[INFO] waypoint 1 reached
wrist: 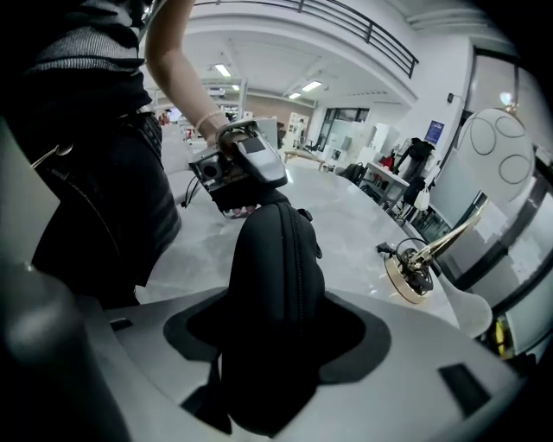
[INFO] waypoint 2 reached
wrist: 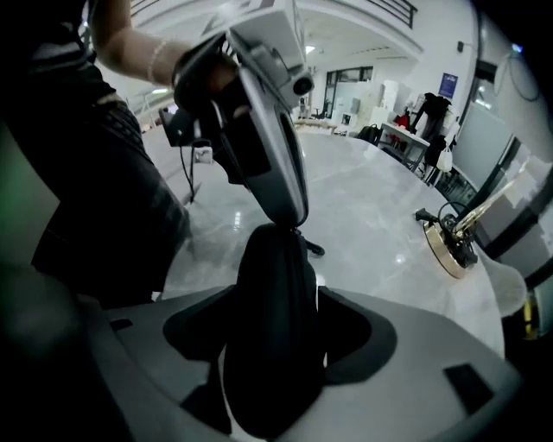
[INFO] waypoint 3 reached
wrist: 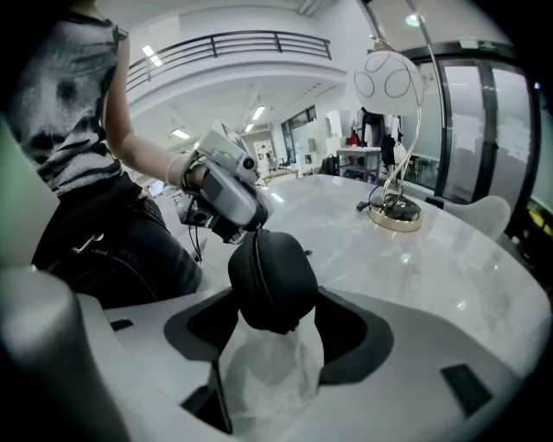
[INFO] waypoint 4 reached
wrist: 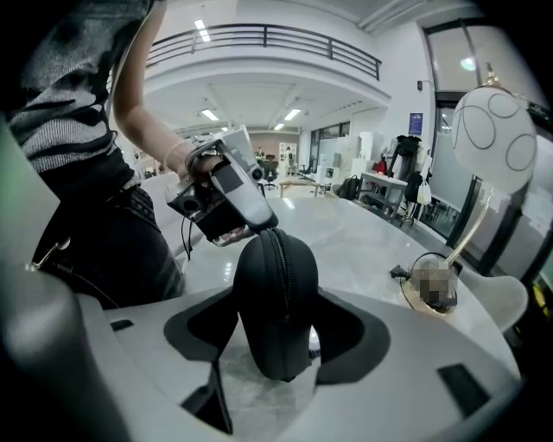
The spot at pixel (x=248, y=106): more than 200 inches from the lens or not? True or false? false
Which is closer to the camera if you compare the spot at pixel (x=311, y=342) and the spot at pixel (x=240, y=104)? the spot at pixel (x=311, y=342)
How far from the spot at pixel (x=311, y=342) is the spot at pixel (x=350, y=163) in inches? about 140.8 inches
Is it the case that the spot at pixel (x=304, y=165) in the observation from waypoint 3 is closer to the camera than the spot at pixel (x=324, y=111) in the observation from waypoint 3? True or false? false
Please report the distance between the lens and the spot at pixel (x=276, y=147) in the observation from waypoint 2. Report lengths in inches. about 2.4 inches
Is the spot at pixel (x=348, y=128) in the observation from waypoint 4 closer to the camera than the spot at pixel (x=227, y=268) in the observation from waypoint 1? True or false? false
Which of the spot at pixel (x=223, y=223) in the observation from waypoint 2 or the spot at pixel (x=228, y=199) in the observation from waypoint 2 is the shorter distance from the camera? the spot at pixel (x=223, y=223) in the observation from waypoint 2
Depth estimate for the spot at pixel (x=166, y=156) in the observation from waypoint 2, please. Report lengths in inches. about 38.9 inches
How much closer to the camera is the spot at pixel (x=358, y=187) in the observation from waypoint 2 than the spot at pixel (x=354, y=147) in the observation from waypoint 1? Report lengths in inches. 95.5 inches
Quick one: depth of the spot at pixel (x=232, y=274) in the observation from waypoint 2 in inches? about 5.5 inches
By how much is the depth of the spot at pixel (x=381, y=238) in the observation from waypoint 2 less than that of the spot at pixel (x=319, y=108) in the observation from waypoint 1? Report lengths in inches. 142.6 inches
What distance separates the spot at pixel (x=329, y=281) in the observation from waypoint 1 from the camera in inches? about 7.3 inches
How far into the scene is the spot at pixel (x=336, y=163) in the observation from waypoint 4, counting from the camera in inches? about 126.8 inches
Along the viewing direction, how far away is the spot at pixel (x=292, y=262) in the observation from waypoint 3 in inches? about 3.7 inches
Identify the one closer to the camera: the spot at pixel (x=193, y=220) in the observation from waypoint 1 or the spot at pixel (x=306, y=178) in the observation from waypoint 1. the spot at pixel (x=193, y=220) in the observation from waypoint 1
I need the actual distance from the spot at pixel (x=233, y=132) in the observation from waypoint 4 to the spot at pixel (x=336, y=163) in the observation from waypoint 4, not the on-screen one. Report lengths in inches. about 151.9 inches
